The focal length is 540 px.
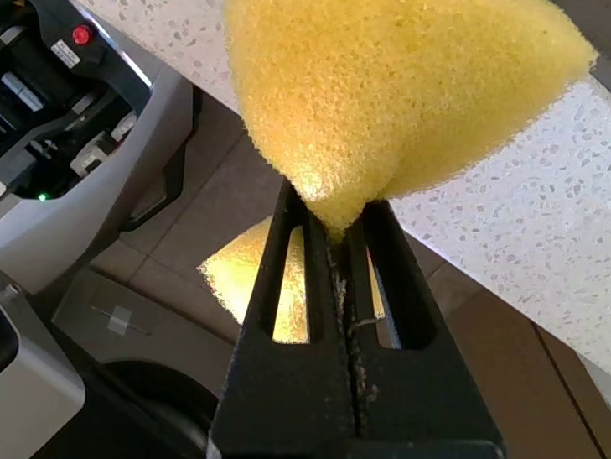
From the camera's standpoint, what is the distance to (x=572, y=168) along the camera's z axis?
0.250 m

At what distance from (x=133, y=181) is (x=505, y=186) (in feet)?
3.168

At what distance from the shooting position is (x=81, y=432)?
1.164ft

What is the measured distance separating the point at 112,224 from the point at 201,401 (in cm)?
48.6

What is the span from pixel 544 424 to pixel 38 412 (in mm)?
944

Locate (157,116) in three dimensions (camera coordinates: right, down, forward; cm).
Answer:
(-28.7, -22.0, 102.4)

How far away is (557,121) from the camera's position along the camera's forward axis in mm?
239

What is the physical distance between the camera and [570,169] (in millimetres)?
251

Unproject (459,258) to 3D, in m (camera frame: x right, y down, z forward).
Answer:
(0.077, 0.014, 0.277)

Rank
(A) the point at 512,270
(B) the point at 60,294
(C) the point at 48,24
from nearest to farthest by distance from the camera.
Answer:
(A) the point at 512,270 → (C) the point at 48,24 → (B) the point at 60,294

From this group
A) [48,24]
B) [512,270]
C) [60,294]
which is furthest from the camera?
[60,294]

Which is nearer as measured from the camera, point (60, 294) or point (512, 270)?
point (512, 270)

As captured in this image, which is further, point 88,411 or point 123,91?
point 123,91

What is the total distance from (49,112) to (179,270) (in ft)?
2.137

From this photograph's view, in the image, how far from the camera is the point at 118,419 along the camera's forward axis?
361mm

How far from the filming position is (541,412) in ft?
3.422

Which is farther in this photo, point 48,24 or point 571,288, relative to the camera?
point 48,24

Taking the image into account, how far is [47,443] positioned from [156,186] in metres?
0.859

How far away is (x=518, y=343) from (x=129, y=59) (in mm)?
985

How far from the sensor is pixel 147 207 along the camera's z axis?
1.175m

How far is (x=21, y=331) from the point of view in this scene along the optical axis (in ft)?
1.106

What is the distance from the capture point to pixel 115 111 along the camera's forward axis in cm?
108.6

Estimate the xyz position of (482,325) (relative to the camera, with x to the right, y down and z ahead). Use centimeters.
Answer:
(42.5, 23.0, 133.4)
